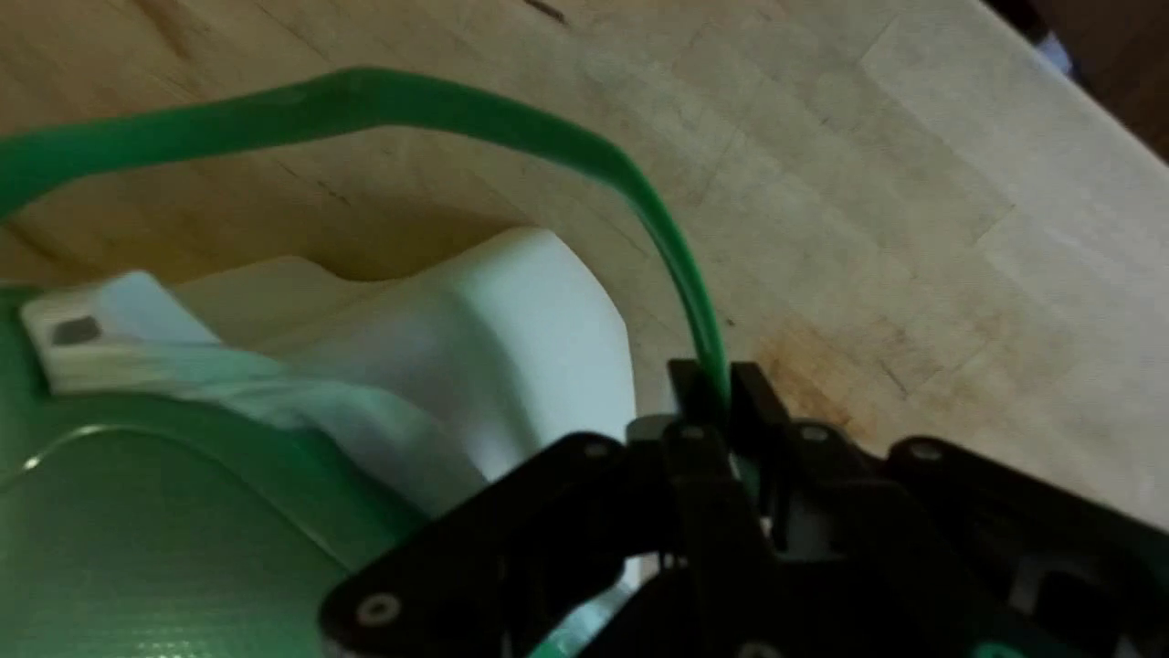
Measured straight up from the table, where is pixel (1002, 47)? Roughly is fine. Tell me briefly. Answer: Its height is 0.00 m.
